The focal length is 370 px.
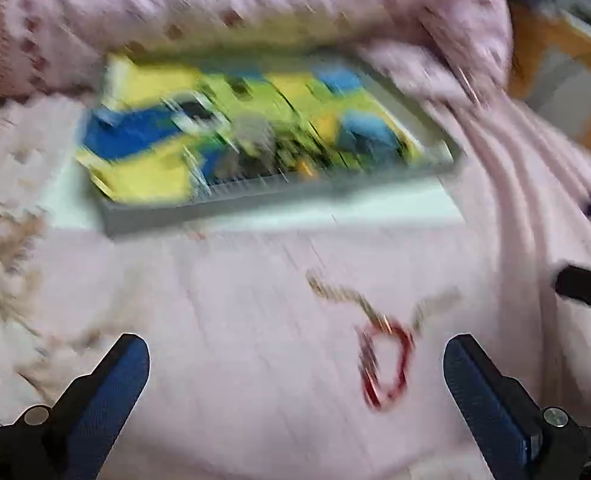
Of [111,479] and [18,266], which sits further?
[18,266]

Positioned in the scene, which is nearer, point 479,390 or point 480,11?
point 479,390

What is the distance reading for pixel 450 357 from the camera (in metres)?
0.103

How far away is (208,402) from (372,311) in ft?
0.399

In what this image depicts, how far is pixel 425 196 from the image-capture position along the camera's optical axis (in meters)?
0.343

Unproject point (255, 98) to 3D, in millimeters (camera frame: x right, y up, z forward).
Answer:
(-47, 164, 403)

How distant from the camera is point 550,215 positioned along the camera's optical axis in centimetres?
33.5

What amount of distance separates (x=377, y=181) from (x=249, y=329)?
175 mm

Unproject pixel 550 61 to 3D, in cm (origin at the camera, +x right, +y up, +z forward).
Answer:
(44.6, 30.9, 47.2)

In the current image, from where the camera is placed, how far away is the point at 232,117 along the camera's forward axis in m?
0.367

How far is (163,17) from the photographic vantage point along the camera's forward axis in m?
0.312

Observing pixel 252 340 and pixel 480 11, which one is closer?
pixel 252 340

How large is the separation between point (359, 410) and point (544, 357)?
0.495 feet

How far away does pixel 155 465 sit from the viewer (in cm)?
14.2

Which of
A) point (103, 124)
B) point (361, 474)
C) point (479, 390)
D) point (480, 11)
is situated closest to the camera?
point (479, 390)

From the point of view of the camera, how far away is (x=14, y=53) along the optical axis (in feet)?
0.880

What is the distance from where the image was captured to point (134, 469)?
13.8 cm

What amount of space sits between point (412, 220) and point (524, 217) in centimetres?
13.7

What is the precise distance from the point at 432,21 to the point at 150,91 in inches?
15.78

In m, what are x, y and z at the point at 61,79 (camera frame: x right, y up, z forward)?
(-0.267, 0.182, 0.327)

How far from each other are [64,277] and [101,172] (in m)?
0.077

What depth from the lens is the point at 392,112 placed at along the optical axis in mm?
438

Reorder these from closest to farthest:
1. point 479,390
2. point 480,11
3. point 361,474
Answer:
point 479,390
point 361,474
point 480,11
